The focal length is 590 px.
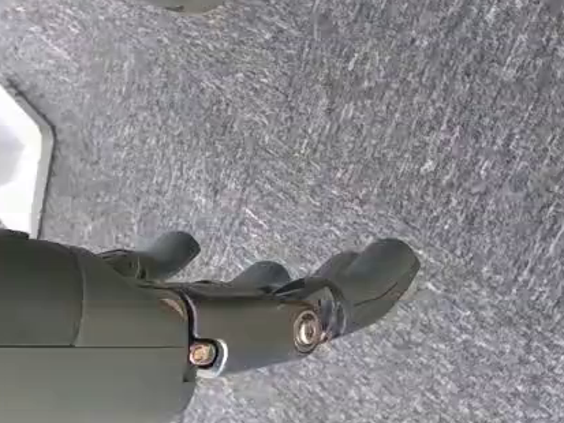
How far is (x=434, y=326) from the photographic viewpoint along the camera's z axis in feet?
2.21

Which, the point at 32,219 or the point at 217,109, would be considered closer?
the point at 217,109

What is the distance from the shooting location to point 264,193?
813mm

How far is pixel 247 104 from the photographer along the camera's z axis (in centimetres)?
80.7

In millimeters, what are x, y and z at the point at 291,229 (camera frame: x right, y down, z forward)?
(12, 23, 791)

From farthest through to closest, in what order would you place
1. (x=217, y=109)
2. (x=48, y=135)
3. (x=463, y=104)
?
(x=48, y=135) > (x=217, y=109) > (x=463, y=104)

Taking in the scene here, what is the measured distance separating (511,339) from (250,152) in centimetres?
40.1

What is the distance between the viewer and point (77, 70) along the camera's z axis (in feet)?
3.53

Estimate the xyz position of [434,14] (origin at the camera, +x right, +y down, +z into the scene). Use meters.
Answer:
(0.158, -0.206, 0.608)

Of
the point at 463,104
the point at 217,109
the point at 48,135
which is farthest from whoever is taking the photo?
the point at 48,135

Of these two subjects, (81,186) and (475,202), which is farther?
(81,186)

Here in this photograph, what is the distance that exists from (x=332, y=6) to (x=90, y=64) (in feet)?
1.78

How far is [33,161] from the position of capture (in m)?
1.17

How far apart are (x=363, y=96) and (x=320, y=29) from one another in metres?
0.10

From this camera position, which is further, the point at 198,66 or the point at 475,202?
the point at 198,66

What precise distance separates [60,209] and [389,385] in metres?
0.78

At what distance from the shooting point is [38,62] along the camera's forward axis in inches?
45.96

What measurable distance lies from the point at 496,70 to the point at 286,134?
28.3cm

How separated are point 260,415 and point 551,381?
0.44 metres

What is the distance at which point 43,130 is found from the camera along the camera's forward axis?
115.5 cm

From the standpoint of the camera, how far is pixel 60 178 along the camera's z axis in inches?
46.27

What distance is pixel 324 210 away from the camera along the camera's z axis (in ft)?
2.46

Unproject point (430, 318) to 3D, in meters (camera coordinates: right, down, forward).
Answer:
(0.165, 0.118, 0.674)
